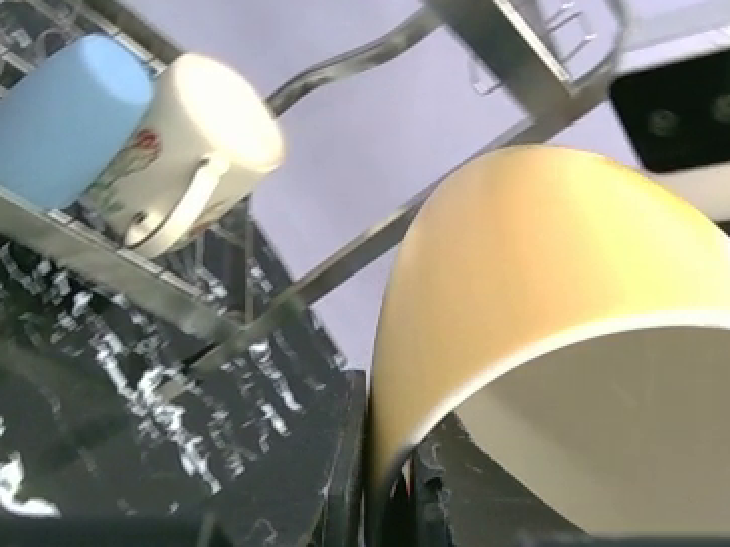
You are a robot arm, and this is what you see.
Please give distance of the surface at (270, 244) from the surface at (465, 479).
0.746m.
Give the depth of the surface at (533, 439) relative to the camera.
0.159m.
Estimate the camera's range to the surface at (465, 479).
0.094m.
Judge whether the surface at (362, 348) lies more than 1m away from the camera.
No.
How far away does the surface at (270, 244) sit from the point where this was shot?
0.830m.
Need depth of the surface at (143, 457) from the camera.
0.556m.
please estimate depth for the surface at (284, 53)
0.835m.
